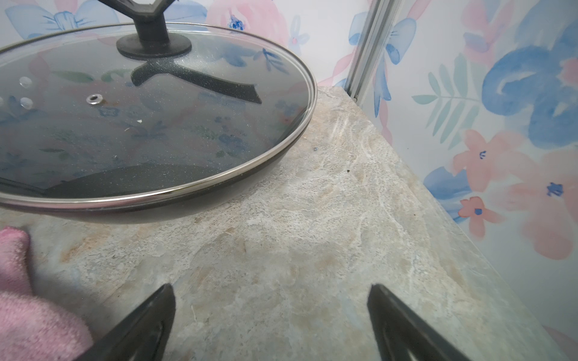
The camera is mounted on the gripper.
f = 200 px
From the end effector fingertips to the pink fuzzy cloth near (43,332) it is 6 inches.
